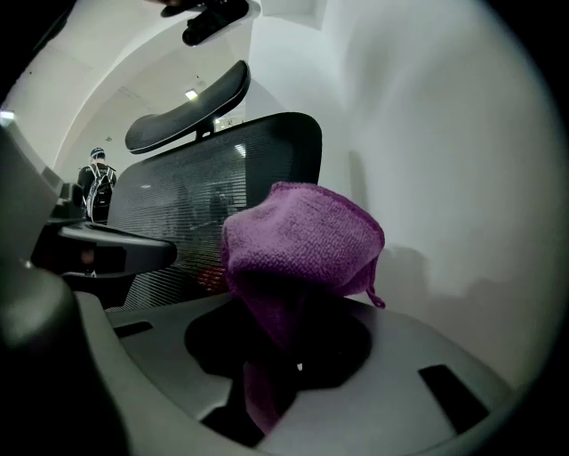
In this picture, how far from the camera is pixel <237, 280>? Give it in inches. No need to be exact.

3 in

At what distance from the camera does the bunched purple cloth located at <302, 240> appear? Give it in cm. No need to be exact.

6 cm

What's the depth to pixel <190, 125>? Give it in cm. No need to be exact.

18 cm

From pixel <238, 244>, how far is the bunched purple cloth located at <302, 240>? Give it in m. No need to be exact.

0.03 m

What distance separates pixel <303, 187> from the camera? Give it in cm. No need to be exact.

7 cm

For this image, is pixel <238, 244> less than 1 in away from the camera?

no

